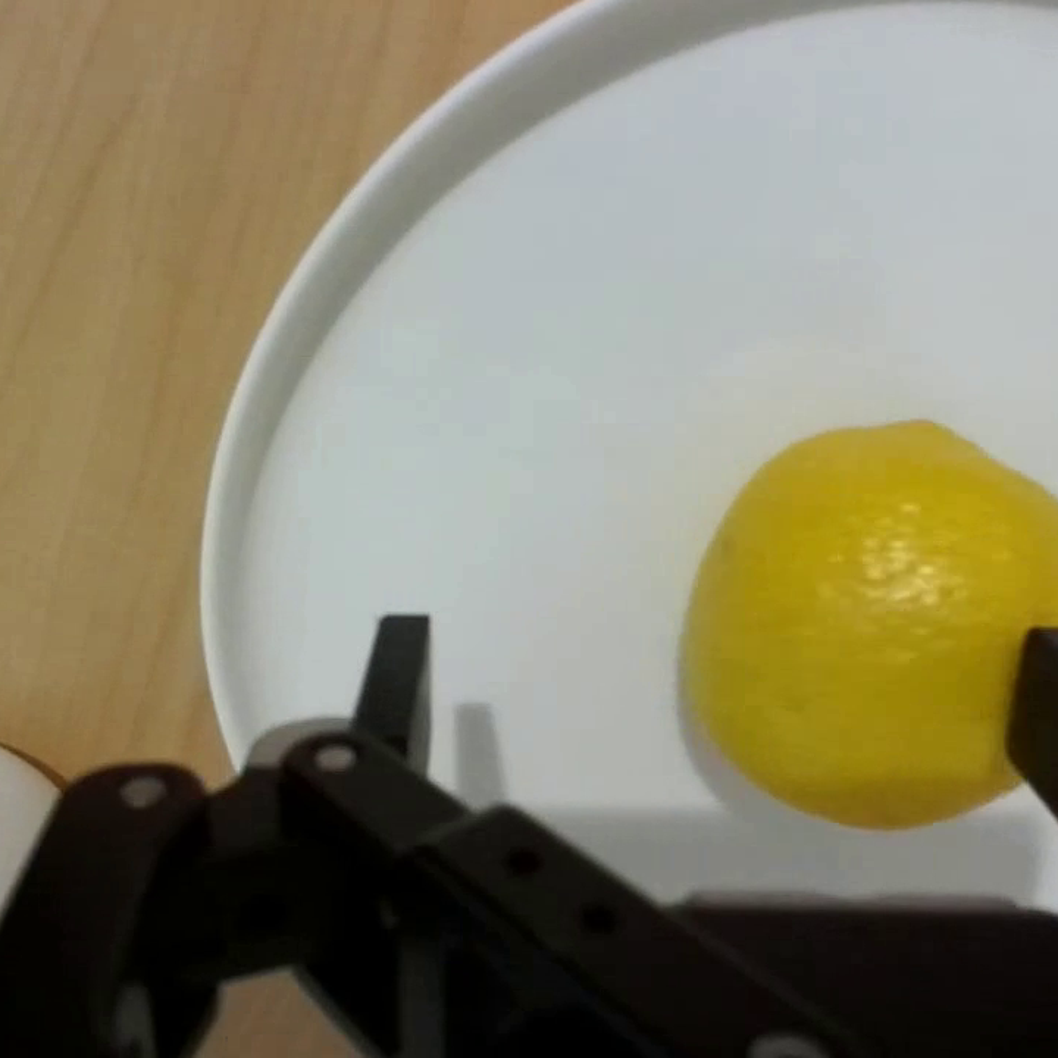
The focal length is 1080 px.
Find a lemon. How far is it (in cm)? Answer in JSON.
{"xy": [895, 556], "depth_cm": 16.5}
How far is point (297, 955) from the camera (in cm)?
11.5
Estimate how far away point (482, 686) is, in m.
0.230
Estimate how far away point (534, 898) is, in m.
0.086
